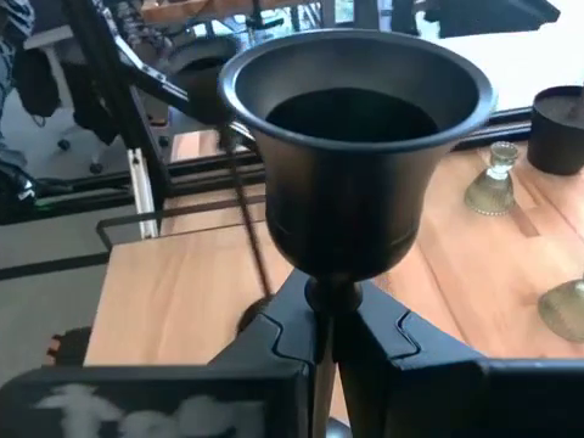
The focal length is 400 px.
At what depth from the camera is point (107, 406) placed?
3.4 centimetres

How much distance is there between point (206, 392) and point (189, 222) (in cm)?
61.7

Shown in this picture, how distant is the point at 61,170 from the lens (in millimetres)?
2054

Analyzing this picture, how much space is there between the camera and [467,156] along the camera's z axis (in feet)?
2.17

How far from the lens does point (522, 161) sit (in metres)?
0.64

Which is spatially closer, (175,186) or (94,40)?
(94,40)

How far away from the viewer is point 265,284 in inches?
13.63

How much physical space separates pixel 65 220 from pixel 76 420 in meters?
2.08

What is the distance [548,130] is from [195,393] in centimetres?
66.6

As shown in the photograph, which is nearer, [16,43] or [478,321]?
[478,321]

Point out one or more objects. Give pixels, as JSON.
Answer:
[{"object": "tall black metal candlestick", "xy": [354, 158]}]

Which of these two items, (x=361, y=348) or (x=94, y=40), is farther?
(x=94, y=40)

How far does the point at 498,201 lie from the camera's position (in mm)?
564

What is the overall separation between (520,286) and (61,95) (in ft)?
7.61

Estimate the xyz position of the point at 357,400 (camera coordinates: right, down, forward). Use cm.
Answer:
(1.3, 3.7, 8.0)

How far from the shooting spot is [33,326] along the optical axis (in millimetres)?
1460

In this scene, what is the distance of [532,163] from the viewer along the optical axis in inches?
24.84

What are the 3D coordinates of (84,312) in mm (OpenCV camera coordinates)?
(-782, 350, 1483)
